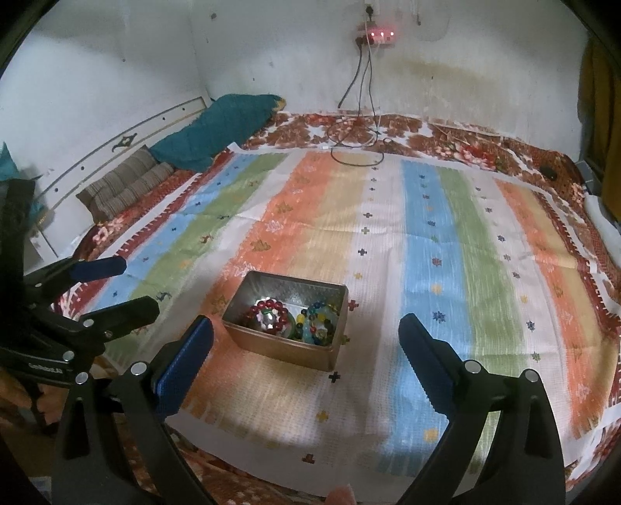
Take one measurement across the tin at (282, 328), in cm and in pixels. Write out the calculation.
Actual size ≈ 11.1 cm
Edges: (278, 360), (291, 277)
Size in the image = √((291 − 278)² + (360 − 277)²) = 84 px
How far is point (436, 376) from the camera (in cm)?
7.2
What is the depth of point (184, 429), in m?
0.205
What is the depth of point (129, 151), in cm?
75.0
